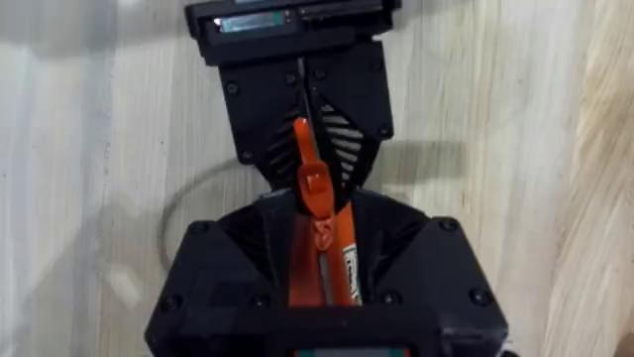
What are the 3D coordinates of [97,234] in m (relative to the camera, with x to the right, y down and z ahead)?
(-0.179, 0.049, 0.289)

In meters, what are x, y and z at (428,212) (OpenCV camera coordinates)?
(0.086, 0.032, 0.290)

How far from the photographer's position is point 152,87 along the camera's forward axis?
0.921 feet

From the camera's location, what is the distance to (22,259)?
0.290 m

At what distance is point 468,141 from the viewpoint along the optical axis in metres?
0.286

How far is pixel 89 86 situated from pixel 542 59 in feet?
1.156

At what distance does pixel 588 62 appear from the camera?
282mm

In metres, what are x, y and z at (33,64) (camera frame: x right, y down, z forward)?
(-0.222, -0.083, 0.279)

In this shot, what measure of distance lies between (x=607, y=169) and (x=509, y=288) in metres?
0.123

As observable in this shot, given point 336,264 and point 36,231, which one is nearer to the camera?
point 336,264

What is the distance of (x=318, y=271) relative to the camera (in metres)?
0.214

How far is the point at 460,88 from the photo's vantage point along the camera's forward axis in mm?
283

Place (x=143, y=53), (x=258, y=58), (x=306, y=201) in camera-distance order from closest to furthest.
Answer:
1. (x=258, y=58)
2. (x=306, y=201)
3. (x=143, y=53)

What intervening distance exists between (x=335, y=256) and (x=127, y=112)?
0.198 metres

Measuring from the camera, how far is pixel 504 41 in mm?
280

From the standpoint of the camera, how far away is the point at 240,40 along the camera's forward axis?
166 millimetres

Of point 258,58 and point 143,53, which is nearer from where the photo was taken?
point 258,58

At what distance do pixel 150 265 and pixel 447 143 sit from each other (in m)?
0.256

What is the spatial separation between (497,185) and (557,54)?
0.112m

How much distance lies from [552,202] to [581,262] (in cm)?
5.5

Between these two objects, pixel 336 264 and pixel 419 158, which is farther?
pixel 419 158

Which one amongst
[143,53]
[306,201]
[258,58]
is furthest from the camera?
[143,53]

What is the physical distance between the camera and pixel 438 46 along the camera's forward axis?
28.0cm
